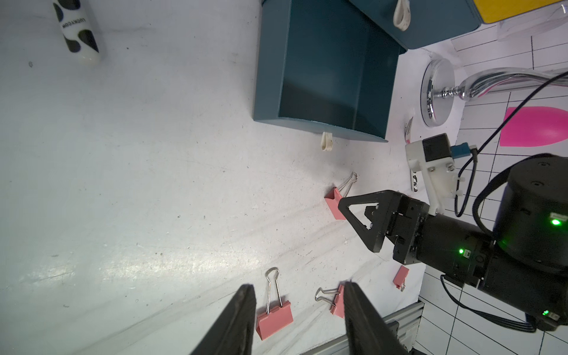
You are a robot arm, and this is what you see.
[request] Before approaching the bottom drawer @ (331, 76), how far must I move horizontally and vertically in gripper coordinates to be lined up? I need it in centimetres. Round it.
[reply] In the tool frame, pointing the fingers straight at the bottom drawer @ (331, 76) calls for a shift of 6 centimetres to the right and 8 centimetres up.
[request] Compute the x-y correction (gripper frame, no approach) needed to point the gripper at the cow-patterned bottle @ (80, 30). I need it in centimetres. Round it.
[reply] It's 15 centimetres to the left and 11 centimetres up in the gripper's frame.
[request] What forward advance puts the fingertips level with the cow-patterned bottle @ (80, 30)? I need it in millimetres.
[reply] Roughly 101 millimetres.
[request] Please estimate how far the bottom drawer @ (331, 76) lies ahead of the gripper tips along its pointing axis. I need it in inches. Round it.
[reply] 10 inches more.
